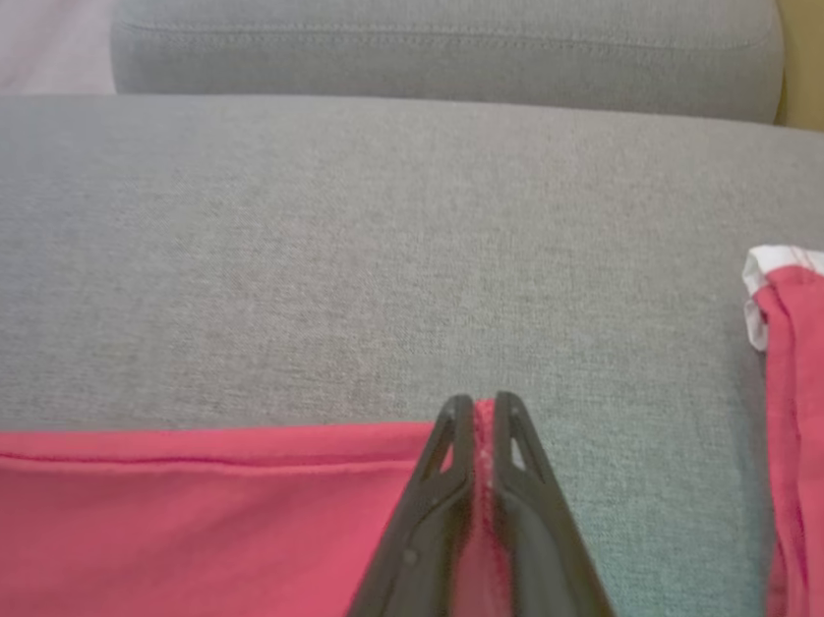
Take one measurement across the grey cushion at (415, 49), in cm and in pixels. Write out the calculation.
Real size ≈ 51.4 cm
Opposite edges: (112, 49), (781, 49)
Apparent size = 781 − 112 = 669 px
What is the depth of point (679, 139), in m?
0.252
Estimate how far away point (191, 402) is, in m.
0.162
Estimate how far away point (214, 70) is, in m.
0.354
